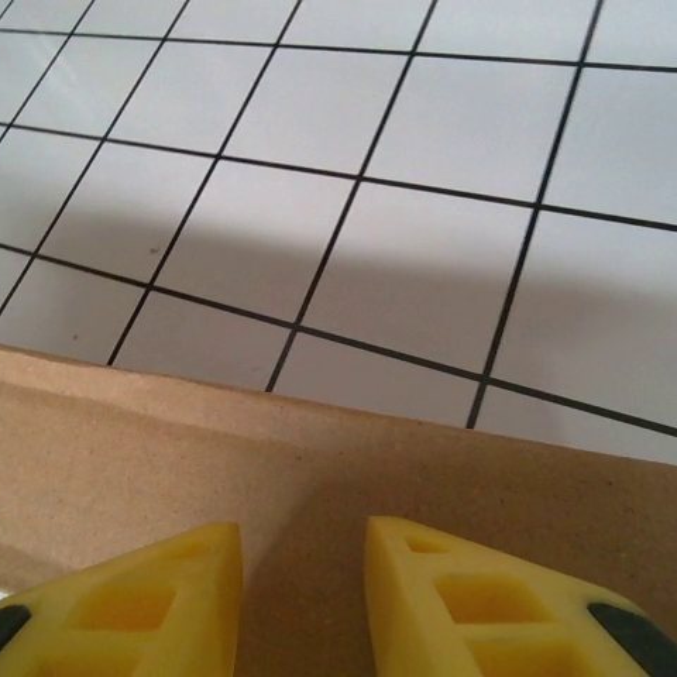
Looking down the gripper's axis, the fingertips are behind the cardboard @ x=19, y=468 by 3.9 centimeters.
